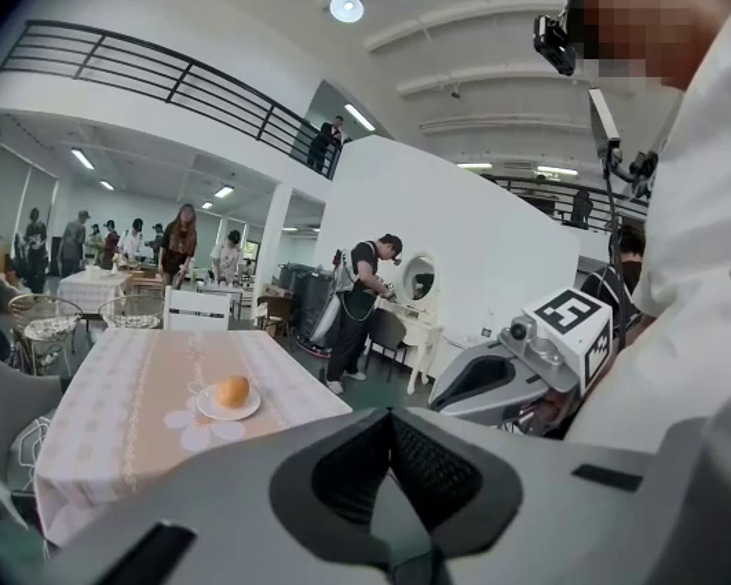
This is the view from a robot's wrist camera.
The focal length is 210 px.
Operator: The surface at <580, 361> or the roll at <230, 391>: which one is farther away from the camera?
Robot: Comparing the roll at <230, 391> and the surface at <580, 361>, the more distant object is the roll at <230, 391>.
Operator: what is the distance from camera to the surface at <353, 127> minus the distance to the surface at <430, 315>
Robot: Measured from the camera, the surface at <353, 127> sits behind the surface at <430, 315> by 2.08 m.
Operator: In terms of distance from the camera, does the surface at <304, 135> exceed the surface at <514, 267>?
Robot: Yes.
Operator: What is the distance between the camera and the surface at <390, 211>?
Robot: The estimated depth of the surface at <390, 211> from the camera is 2.75 m.
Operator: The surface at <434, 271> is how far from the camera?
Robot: The photo places the surface at <434, 271> at a depth of 2.31 m.
